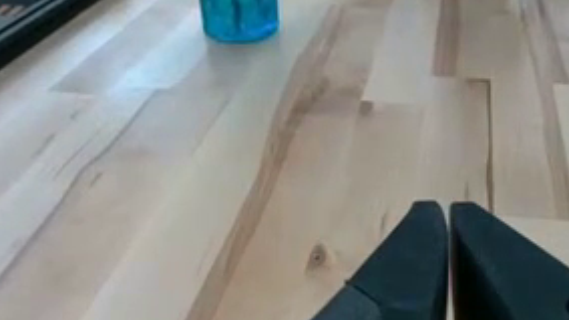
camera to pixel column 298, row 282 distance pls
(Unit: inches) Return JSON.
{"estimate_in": 12.0}
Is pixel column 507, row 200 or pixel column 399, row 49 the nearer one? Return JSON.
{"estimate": "pixel column 507, row 200"}
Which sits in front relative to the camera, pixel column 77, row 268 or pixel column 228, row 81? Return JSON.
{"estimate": "pixel column 77, row 268"}
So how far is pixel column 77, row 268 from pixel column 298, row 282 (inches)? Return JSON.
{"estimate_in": 4.1}
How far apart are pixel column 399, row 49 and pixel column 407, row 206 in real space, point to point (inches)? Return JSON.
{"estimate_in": 7.6}
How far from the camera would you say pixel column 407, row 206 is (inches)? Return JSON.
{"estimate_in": 13.5}
